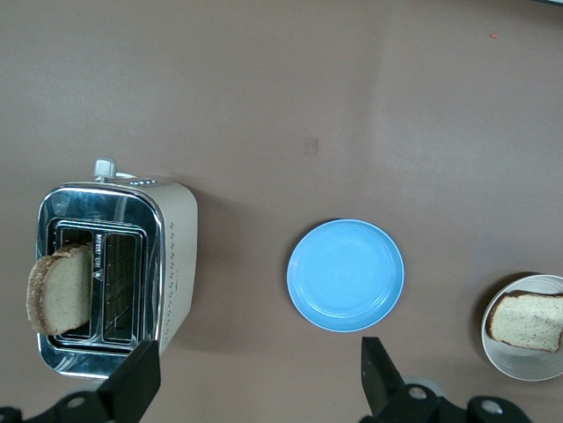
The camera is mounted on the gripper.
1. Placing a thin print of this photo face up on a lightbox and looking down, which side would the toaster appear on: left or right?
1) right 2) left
2) left
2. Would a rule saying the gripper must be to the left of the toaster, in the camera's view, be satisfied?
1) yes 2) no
2) no
